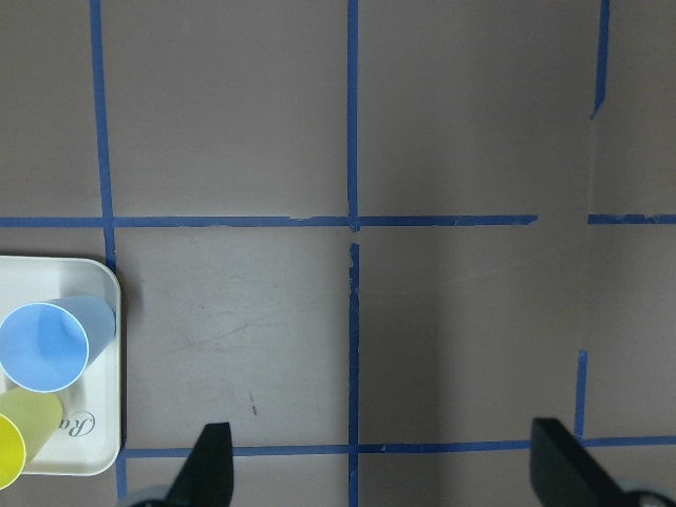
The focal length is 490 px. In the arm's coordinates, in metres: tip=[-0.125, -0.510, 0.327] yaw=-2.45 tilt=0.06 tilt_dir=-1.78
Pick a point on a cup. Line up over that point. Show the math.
Cup: at (53, 338)
Where the gripper would land: (340, 287)
Offset right in the image ≈ -0.275 m
Offset up in the image ≈ -0.037 m
Image right, in the arm's axes = (cos(yaw), sin(yaw)) = (cos(-2.45), sin(-2.45)) = (-0.770, -0.638)
Image up, in the arm's axes = (-sin(yaw), cos(yaw)) = (0.638, -0.770)
Move = offset right × image right + offset up × image up = -0.275 × (-0.770, -0.638) + (-0.037) × (0.638, -0.770) = (0.188, 0.204) m
Goal = tip + move = (-0.125, -0.510) + (0.188, 0.204) = (0.063, -0.306) m
Length of the move = √(0.188² + 0.204²) = 0.277 m
Already lined up (within 0.02 m)? 0.277 ≥ 0.02, so no
